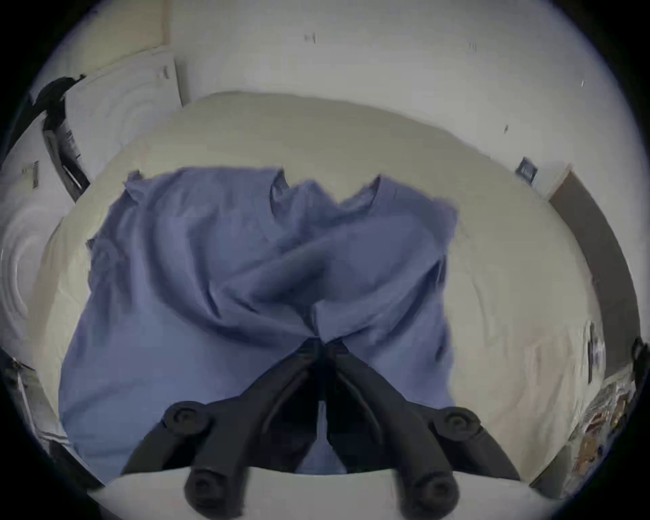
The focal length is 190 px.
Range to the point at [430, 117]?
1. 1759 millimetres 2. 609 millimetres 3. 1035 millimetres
2
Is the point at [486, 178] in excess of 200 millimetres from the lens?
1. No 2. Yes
2
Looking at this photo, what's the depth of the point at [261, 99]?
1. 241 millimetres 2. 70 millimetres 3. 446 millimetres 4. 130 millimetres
3
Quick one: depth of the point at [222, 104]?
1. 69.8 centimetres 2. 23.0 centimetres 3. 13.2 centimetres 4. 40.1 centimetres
4
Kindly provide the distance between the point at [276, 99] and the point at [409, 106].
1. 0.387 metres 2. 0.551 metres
2
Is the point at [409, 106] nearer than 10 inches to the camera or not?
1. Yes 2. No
2
